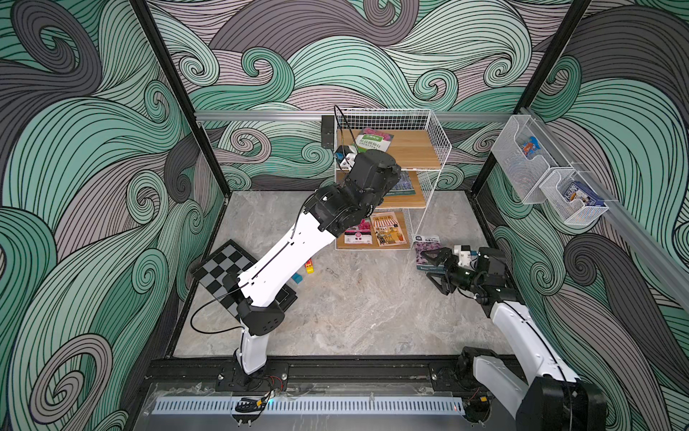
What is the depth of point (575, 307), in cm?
75.4
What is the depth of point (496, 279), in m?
0.64
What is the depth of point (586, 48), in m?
0.72
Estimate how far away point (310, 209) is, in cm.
45.5
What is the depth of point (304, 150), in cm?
112.2
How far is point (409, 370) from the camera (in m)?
0.77
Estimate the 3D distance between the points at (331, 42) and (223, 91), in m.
0.41
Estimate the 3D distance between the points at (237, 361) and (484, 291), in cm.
62.0
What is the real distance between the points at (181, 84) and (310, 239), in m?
0.82
